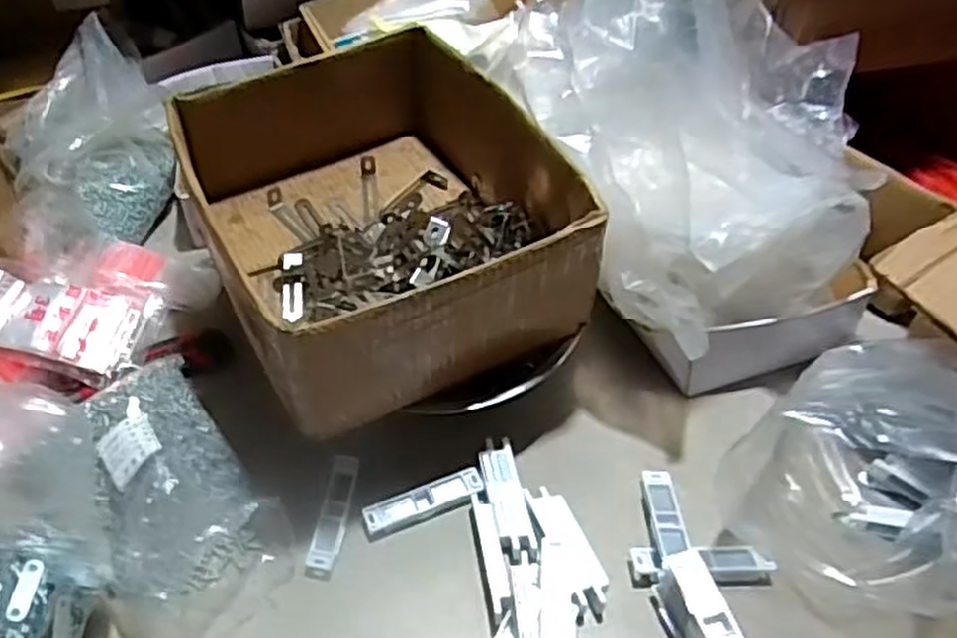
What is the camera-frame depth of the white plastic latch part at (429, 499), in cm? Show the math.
Opposite edges: (363, 526), (482, 480)
True size across the view: about 9.9 cm
Size in the image = sqrt((482 - 363)^2 + (526 - 480)^2) = 128 px
Focal length: about 790 px
Distance = focal length * true size / size in the image = 790 * 9.9 / 128 = 61.1 cm
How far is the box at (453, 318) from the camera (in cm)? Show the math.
Opposite edges: (235, 316), (580, 173)
True size across the view: about 30.3 cm
Size in the image = sqrt((580 - 235)^2 + (316 - 173)^2) = 373 px
Distance = focal length * true size / size in the image = 790 * 30.3 / 373 = 64.2 cm
